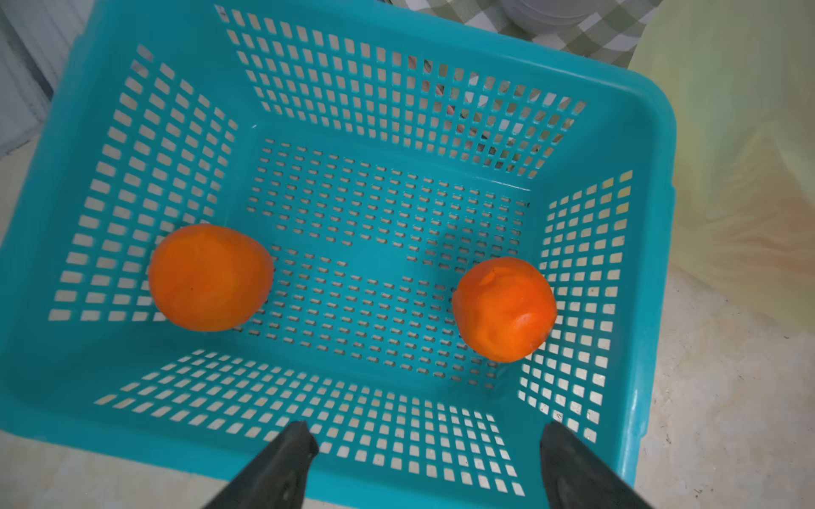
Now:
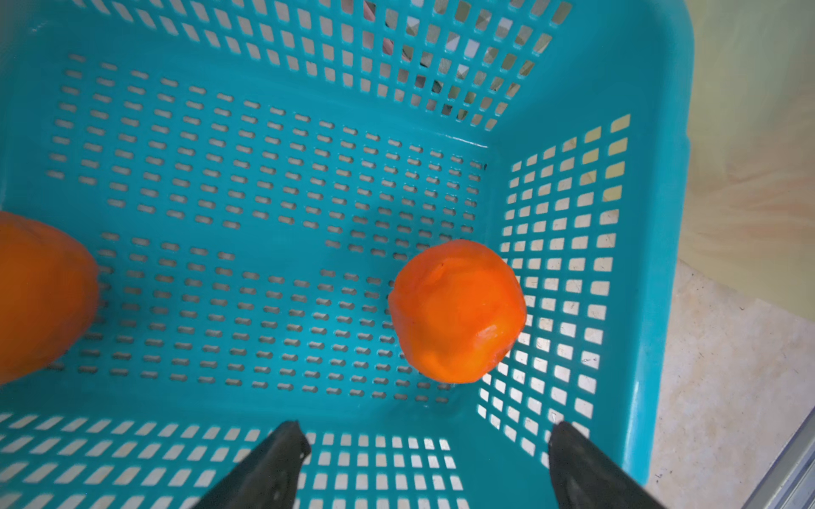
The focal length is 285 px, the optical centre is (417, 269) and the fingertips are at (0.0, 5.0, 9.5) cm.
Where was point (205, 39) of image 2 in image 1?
[344, 127]
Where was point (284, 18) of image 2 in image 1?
[396, 115]
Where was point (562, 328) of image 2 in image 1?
[584, 322]
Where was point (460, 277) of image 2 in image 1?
[506, 279]
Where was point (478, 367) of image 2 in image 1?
[519, 344]
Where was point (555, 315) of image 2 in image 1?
[579, 314]
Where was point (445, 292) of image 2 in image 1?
[495, 290]
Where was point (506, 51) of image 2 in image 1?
[542, 128]
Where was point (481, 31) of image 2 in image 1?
[524, 118]
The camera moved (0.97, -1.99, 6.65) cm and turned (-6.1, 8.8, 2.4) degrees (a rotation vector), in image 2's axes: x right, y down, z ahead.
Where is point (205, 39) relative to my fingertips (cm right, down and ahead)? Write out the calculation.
Match in image 1: (344, 127)
Lens distortion: small
Corrected for the turn = (344, 127) rotated by (6.1, -8.8, -2.4) degrees = (281, 82)
Shift in x = 281 − 205 = 76 px
Pixels from centre = 281 − 417 = -136 px
Depth = (focal length × move right − pixels from centre × move ahead) ÷ shift = (285 × 0.97 − (-136) × 6.65) ÷ 76 = (276.45 − (-904.4)) ÷ 76 = 1180.85 ÷ 76 = 15.5 cm
Right of the camera ≈ -11.5 cm
Down from the camera ≈ -11.8 cm
Offset = (right, down, depth) − fingertips = (-11.5, -11.8, 15.5) − (0.0, 5.0, 9.5) = (-11.5, -16.8, 6.0) cm
Would closing now pinch that exact spot? no
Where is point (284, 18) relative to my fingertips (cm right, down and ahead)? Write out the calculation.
Match in image 1: (396, 115)
Lens distortion: small
Corrected for the turn = (396, 115) rotated by (6.1, -8.8, -2.4) degrees = (340, 70)
Shift in x = 340 − 284 = 56 px
Pixels from centre = 340 − 417 = -77 px
Depth = (focal length × move right − pixels from centre × move ahead) ÷ shift = (285 × 0.97 − (-77) × 6.65) ÷ 56 = (276.45 − (-512.05)) ÷ 56 = 788.5 ÷ 56 = 14.1 cm
Right of the camera ≈ -6.6 cm
Down from the camera ≈ -11.7 cm
Offset = (right, down, depth) − fingertips = (-6.6, -11.7, 14.1) − (0.0, 5.0, 9.5) = (-6.6, -16.7, 4.6) cm
Would closing now pinch that exact spot? no
